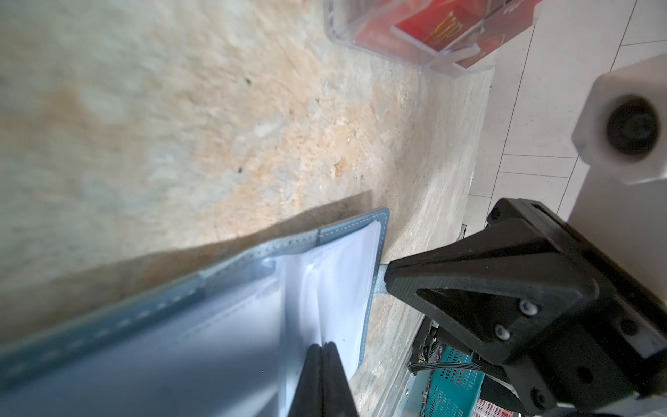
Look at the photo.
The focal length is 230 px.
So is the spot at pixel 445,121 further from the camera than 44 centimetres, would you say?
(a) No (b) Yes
(a) No
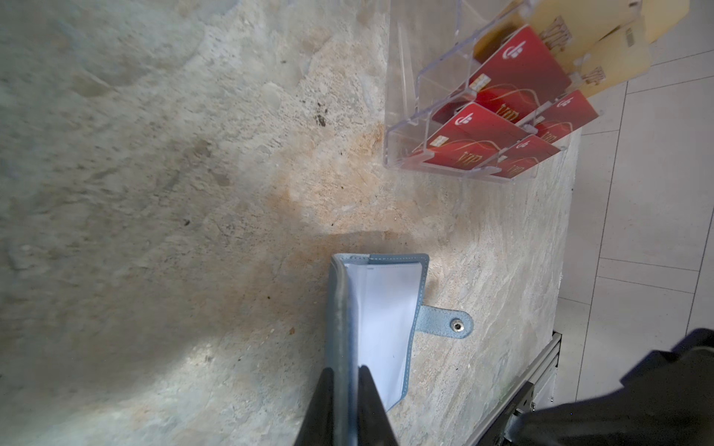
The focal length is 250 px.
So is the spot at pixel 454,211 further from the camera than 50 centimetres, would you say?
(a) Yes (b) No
(b) No
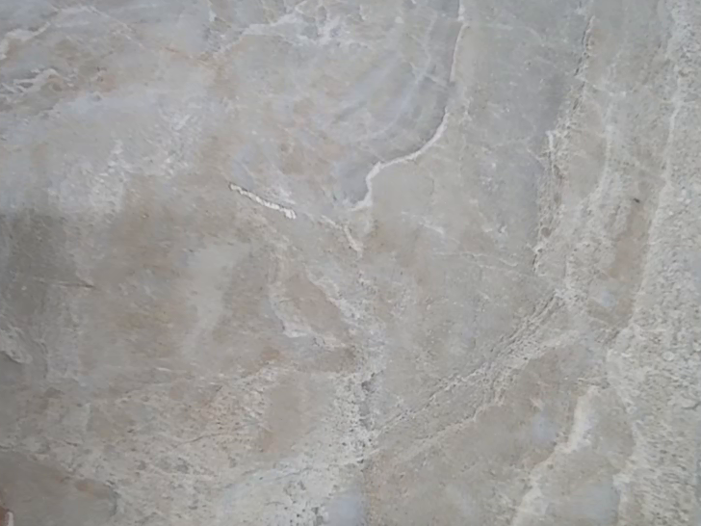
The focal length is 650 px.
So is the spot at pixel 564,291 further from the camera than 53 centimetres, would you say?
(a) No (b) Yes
(a) No
